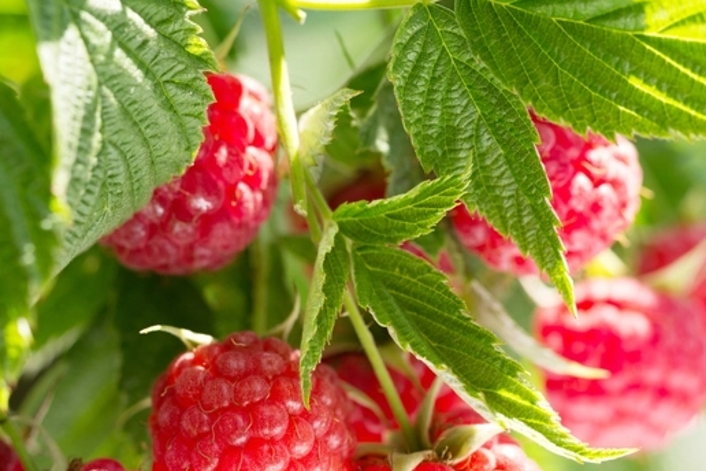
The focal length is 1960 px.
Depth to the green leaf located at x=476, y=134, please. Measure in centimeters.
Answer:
18.8
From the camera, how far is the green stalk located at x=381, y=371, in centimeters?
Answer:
18.9
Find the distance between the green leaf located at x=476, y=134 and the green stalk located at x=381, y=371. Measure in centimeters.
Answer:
2.4
